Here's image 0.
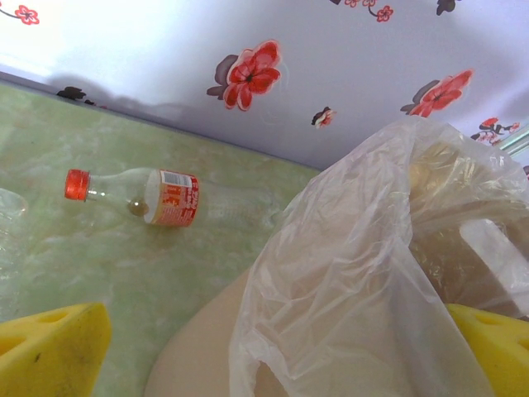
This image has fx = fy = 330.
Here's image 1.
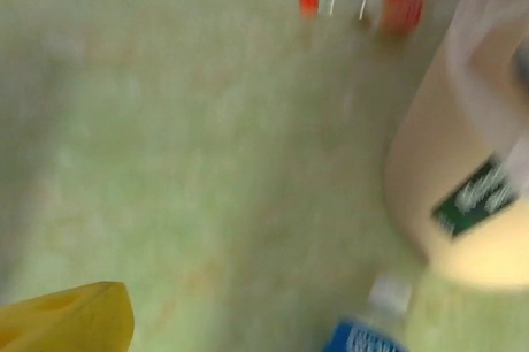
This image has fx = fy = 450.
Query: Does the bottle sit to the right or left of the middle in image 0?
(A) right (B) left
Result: (B) left
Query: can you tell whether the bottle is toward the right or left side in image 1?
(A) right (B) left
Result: (A) right
